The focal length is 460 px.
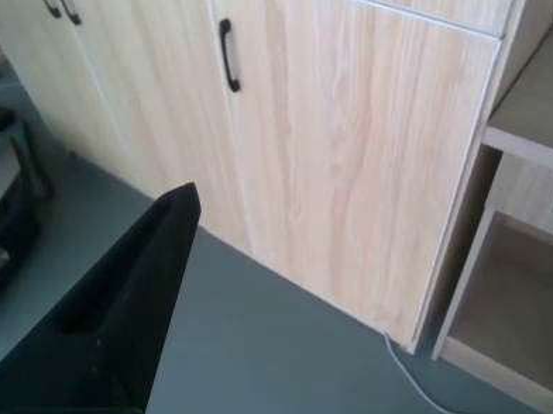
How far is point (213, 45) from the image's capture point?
73.8cm

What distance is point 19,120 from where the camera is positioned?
1607mm

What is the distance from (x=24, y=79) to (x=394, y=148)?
3.394 ft

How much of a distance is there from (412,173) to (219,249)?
0.687 meters

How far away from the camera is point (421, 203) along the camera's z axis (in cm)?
67.3

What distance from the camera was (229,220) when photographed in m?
1.069

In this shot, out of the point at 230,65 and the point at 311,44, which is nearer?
the point at 311,44

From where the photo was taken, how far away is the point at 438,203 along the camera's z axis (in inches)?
25.72

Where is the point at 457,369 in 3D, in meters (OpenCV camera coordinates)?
(0.399, 0.360, 0.969)

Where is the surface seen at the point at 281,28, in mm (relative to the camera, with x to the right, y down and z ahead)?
(9, -242, 636)

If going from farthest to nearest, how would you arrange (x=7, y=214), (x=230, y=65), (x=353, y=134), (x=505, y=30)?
1. (x=7, y=214)
2. (x=230, y=65)
3. (x=353, y=134)
4. (x=505, y=30)

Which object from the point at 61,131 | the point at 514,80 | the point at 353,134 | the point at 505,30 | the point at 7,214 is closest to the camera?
the point at 505,30

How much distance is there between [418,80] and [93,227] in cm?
101.9

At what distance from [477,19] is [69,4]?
0.764 meters

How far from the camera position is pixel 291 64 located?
66.3 centimetres

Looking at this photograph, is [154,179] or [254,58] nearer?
[254,58]

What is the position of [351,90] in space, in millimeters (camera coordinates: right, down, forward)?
(104, -158, 624)

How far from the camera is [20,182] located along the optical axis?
1.192m

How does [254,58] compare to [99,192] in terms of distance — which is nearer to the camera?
[254,58]

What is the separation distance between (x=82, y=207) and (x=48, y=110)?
26.9cm

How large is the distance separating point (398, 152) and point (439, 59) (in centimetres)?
15.4

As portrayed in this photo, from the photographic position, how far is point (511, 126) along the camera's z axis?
0.529m

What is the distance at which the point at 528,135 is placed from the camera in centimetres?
51.5
